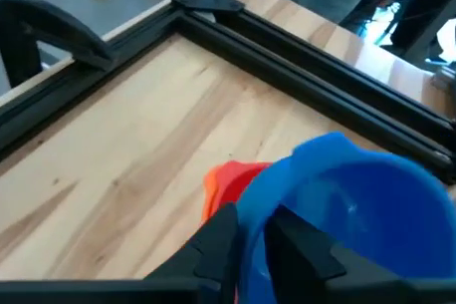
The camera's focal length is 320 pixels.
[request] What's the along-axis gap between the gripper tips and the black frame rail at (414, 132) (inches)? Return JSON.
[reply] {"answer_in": 7.8}
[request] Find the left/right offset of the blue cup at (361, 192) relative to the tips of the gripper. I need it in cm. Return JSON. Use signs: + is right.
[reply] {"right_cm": 4.4}
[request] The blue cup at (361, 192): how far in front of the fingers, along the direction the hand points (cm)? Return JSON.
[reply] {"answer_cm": 1.5}
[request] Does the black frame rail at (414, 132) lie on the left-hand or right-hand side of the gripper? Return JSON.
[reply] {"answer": "right"}
